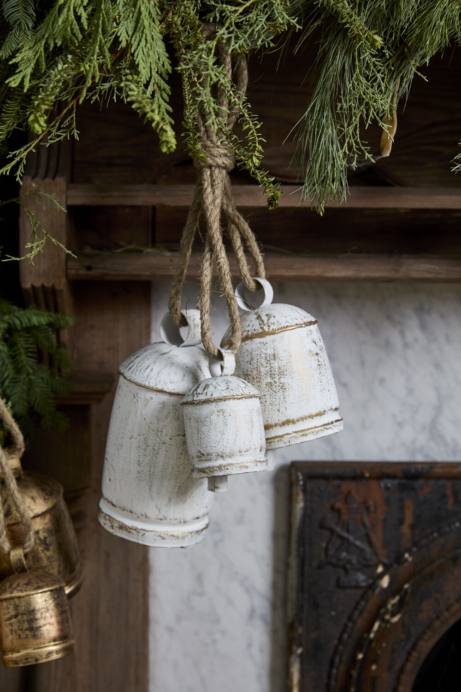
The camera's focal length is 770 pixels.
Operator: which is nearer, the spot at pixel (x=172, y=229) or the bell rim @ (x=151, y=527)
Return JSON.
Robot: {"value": "bell rim @ (x=151, y=527)"}
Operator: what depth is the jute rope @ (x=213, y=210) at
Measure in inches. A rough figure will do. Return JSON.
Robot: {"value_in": 24}
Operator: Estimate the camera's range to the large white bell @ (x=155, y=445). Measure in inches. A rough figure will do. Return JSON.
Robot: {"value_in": 25}
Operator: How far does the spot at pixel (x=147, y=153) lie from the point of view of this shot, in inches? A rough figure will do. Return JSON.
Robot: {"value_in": 35}
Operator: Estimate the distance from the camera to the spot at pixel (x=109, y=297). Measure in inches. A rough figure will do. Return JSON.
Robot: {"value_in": 37}
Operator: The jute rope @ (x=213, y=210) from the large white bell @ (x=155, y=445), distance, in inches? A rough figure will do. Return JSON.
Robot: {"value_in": 8}
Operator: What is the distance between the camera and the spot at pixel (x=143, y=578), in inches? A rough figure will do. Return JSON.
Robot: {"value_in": 38}
